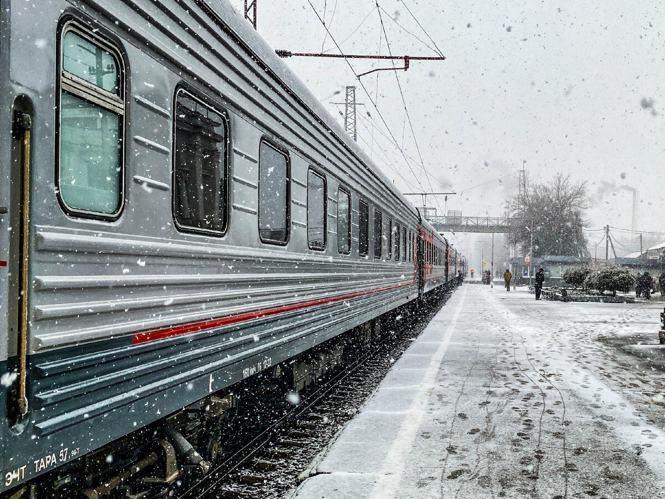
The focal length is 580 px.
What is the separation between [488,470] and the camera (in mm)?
4312

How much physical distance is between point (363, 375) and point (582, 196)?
5829cm

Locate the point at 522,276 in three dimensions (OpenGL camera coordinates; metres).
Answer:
(19.26, -2.78, -58.91)

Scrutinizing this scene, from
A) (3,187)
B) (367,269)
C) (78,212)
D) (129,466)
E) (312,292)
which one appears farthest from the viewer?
(367,269)

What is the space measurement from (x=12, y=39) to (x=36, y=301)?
96 cm

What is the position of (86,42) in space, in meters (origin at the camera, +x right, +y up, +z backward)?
(-1.07, 0.90, -2.52)

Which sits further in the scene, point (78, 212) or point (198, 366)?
point (198, 366)

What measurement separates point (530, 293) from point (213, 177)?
33823 millimetres

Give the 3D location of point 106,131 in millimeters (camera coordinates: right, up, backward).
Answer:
(-1033, 541, -2656)

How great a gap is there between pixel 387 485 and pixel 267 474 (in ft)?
3.12

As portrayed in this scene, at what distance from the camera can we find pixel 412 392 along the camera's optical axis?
22.4 ft

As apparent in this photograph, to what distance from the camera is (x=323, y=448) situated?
4887 mm

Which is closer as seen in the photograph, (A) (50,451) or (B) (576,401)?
(A) (50,451)

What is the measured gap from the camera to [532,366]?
870 centimetres

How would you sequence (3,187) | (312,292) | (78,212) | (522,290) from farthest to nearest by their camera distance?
(522,290) > (312,292) > (78,212) > (3,187)

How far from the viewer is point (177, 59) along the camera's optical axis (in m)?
3.20

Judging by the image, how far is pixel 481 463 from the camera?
4.45 m

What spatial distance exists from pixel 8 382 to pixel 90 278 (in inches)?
21.2

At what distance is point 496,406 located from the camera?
6.18 metres

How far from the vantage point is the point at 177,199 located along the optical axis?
326cm

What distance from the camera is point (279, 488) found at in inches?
164

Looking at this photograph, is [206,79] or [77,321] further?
[206,79]

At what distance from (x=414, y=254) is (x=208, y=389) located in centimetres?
1175
